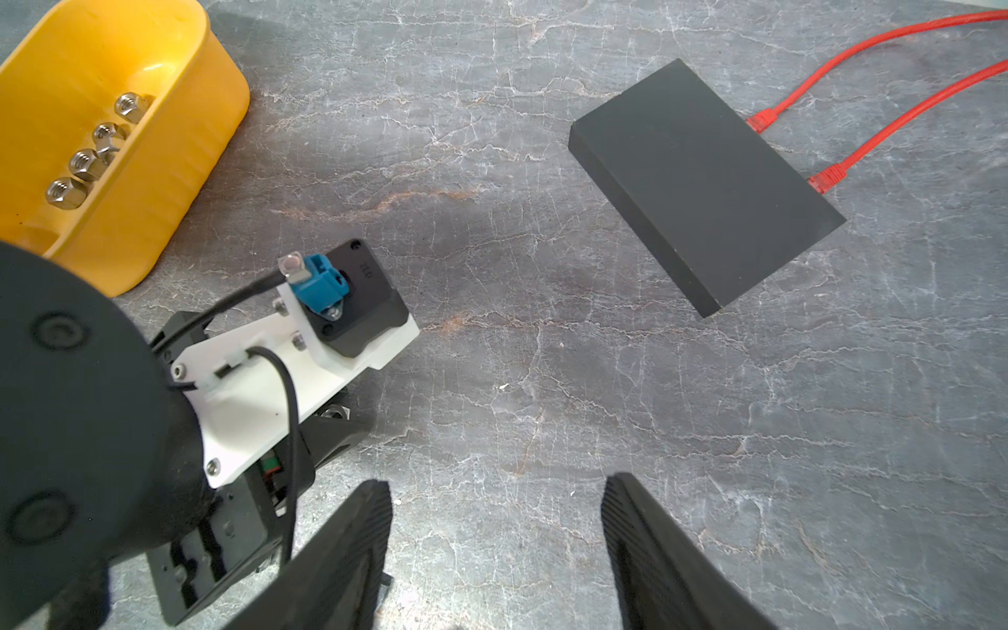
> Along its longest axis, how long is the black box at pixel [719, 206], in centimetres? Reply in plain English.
The length of the black box at pixel [719, 206] is about 15.8 cm.
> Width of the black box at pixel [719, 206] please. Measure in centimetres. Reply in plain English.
From the image, the width of the black box at pixel [719, 206] is estimated at 10.5 cm.
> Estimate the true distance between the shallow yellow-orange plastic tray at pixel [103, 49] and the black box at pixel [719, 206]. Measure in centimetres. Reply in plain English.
A straight line from the shallow yellow-orange plastic tray at pixel [103, 49] to the black box at pixel [719, 206] would be 55.2 cm long.
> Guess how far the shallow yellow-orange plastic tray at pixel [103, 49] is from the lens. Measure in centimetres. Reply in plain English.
The camera sees the shallow yellow-orange plastic tray at pixel [103, 49] at a depth of 33.0 cm.
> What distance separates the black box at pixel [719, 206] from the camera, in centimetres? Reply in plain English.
The depth of the black box at pixel [719, 206] is 23.5 cm.
